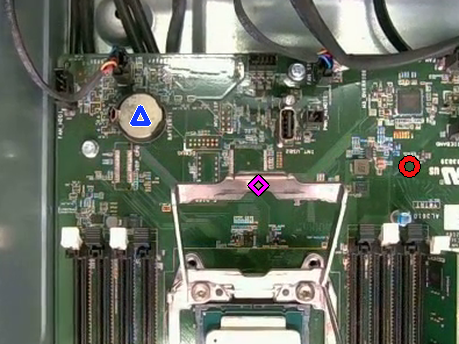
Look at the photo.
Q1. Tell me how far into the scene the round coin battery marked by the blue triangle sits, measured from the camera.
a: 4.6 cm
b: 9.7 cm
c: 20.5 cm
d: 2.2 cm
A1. c

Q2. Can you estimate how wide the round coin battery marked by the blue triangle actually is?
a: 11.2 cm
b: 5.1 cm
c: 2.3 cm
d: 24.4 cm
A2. c

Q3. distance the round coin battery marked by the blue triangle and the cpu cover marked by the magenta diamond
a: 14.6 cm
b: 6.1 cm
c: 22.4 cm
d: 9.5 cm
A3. b

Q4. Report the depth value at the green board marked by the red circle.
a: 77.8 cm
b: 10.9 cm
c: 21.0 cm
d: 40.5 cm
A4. c

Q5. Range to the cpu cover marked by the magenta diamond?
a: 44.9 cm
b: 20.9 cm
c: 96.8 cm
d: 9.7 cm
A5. b

